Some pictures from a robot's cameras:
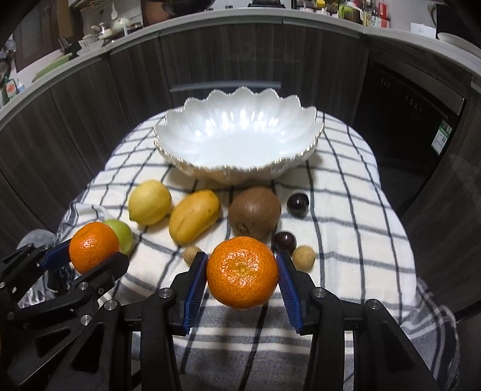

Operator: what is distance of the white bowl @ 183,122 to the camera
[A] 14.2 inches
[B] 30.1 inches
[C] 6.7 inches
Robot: [A] 14.2 inches
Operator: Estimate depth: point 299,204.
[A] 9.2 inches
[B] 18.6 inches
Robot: [A] 9.2 inches
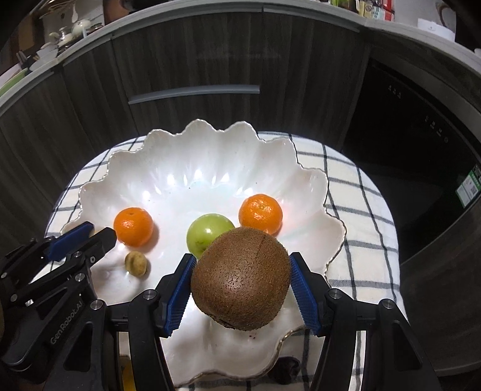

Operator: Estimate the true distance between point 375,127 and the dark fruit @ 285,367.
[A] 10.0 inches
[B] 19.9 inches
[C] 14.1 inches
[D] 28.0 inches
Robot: [D] 28.0 inches
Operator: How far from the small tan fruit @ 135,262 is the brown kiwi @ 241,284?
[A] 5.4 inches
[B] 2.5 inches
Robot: [A] 5.4 inches
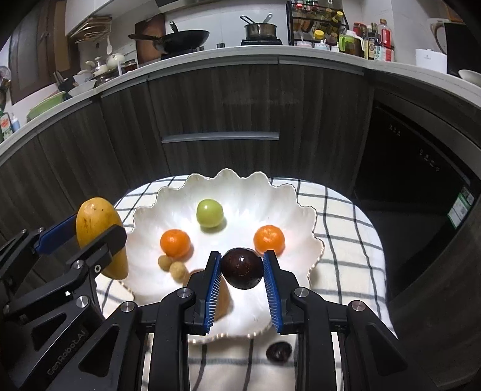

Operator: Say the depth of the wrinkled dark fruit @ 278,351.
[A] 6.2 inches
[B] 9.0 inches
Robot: [A] 6.2 inches
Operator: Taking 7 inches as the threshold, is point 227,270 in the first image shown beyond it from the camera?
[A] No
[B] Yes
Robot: [A] No
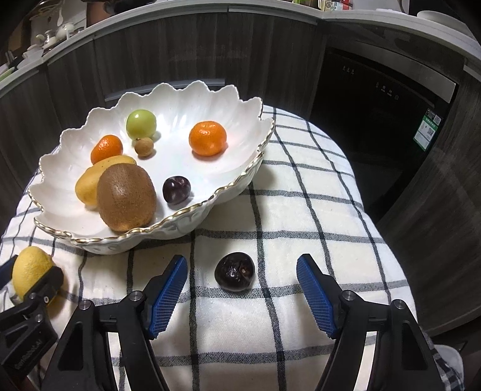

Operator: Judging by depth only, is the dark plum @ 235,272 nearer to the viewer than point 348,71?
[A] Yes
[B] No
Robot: [A] Yes
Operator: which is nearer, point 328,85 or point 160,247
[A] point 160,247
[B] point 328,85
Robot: [A] point 160,247
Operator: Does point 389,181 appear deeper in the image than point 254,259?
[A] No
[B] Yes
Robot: [B] Yes
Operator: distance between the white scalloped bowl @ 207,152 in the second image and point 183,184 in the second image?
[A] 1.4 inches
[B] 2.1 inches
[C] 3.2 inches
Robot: [B] 2.1 inches
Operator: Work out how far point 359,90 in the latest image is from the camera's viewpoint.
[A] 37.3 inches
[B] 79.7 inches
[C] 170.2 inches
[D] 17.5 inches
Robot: [D] 17.5 inches
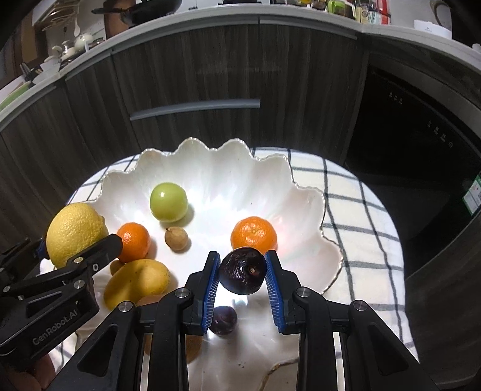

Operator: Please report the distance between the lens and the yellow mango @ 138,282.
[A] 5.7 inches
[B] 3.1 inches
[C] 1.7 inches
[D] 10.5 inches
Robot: [A] 5.7 inches
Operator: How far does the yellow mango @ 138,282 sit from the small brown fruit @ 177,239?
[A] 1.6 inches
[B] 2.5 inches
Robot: [B] 2.5 inches
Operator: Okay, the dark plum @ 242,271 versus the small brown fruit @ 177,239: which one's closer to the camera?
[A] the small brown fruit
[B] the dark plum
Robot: [B] the dark plum
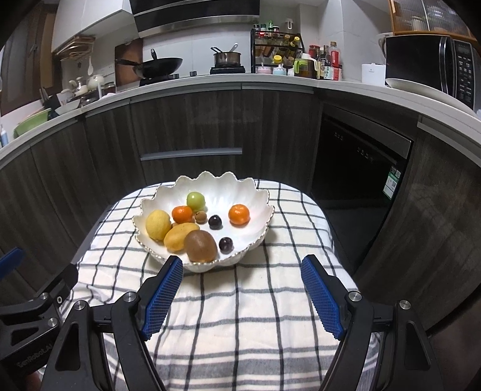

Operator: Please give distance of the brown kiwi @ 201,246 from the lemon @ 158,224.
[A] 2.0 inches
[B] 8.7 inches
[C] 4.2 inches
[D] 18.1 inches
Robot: [C] 4.2 inches
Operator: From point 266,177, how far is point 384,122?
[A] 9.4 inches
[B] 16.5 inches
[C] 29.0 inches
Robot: [C] 29.0 inches
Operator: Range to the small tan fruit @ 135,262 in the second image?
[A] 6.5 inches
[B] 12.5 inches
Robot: [A] 6.5 inches
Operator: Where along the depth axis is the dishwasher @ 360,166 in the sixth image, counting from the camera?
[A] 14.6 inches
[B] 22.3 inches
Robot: [B] 22.3 inches
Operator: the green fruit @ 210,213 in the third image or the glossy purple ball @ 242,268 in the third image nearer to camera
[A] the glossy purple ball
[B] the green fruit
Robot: [A] the glossy purple ball
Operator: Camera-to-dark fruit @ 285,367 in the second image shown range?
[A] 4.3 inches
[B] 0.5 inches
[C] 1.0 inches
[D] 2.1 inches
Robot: [A] 4.3 inches
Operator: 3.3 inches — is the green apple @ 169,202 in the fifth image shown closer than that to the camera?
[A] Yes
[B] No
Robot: [B] No
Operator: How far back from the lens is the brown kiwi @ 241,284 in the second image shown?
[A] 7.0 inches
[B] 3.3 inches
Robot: [B] 3.3 inches
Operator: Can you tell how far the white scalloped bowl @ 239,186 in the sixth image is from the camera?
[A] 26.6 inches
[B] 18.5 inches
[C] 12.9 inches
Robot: [B] 18.5 inches
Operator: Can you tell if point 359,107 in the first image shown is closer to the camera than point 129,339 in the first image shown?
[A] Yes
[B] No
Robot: [B] No
